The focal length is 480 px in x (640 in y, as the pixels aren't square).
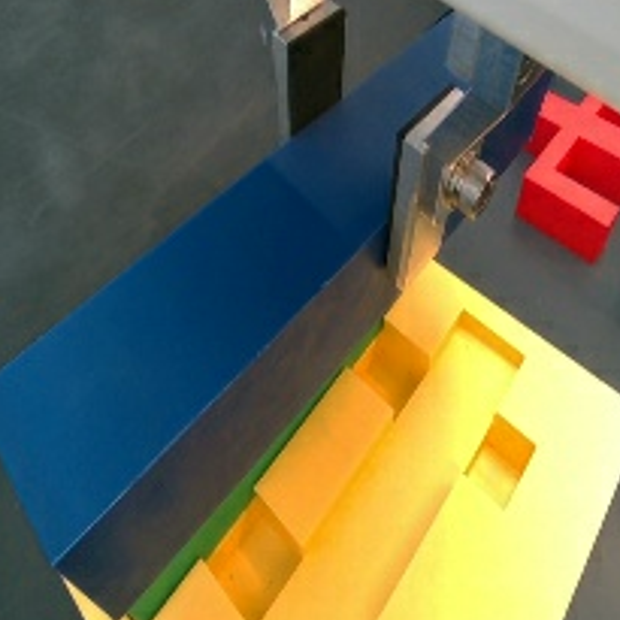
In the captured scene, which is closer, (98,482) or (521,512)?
(98,482)

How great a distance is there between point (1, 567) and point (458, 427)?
26.7cm

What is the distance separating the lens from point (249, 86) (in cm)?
41.5

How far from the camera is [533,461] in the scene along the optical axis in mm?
225

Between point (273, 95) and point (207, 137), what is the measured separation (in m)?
0.072

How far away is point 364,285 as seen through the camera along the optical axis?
132 millimetres

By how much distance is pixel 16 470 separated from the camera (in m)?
0.093

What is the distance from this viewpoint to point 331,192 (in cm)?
12.9

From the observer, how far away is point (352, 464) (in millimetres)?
235

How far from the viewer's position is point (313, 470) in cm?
23.5

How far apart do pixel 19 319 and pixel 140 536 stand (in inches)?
11.03

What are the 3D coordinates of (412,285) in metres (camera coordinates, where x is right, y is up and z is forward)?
(0.062, 0.011, 0.285)

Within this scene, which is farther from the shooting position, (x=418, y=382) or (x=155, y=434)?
(x=418, y=382)

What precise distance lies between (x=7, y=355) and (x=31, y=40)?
0.545ft

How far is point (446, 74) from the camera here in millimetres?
157

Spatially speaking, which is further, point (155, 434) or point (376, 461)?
point (376, 461)

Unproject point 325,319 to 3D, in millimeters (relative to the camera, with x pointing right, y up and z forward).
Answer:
(4, -2, 123)
